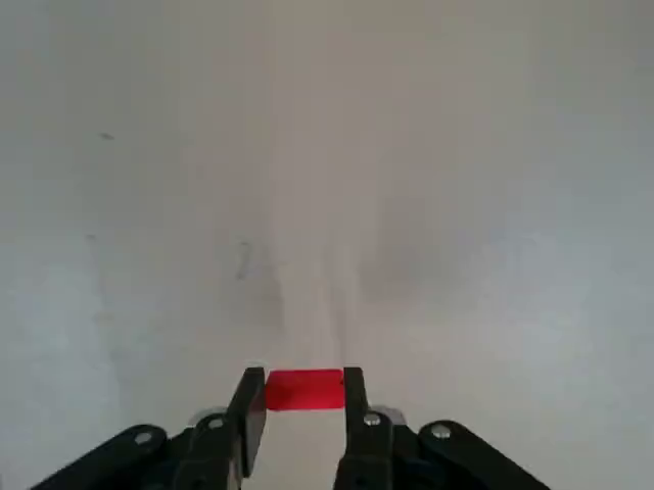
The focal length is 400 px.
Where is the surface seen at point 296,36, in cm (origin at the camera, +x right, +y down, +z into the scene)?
(-1.6, -10.8, 20.1)

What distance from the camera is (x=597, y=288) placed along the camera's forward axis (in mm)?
214

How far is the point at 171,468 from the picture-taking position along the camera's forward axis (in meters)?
0.092

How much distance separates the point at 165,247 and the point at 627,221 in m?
0.250

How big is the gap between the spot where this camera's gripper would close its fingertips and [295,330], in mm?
67

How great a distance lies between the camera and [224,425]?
0.350ft

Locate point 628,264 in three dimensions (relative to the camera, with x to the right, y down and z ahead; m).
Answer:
(0.162, 0.010, 0.211)

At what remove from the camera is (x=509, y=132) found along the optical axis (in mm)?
205

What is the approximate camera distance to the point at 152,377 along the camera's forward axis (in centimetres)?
22.7

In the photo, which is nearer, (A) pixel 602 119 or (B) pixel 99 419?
(A) pixel 602 119

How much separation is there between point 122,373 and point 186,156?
0.130 m

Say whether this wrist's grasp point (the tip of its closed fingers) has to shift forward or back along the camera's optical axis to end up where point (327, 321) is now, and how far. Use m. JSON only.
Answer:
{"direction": "forward", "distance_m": 0.065}

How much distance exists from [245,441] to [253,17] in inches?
7.64

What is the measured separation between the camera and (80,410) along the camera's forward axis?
0.230 m

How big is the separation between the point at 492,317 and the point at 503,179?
7.6cm

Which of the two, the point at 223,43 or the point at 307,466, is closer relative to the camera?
the point at 223,43

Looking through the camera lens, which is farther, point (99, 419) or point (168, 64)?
point (99, 419)

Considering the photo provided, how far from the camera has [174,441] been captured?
0.108m

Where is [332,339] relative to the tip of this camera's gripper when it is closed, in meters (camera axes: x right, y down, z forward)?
(0.011, -0.003, 0.066)

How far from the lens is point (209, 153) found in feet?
0.690

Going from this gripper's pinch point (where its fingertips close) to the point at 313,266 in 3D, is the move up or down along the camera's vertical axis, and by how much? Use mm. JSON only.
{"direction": "up", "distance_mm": 44}

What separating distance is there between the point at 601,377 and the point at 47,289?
315 mm

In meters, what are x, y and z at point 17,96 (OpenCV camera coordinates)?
(-0.165, -0.080, 0.208)

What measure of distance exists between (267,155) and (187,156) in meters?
0.043

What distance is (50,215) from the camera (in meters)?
0.217
